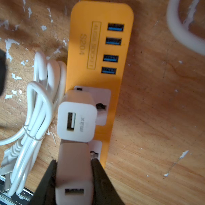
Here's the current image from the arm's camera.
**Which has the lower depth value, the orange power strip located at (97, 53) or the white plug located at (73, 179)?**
The white plug

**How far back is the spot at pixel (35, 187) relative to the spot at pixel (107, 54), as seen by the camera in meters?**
Around 0.077 meters

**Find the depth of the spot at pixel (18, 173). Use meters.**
Around 0.122 meters

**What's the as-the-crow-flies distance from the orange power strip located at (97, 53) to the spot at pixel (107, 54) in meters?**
Around 0.009 meters

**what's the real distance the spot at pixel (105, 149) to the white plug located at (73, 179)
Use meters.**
Around 0.059 meters

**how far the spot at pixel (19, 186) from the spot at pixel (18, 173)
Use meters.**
Around 0.022 meters

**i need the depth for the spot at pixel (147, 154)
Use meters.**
Around 0.163 meters

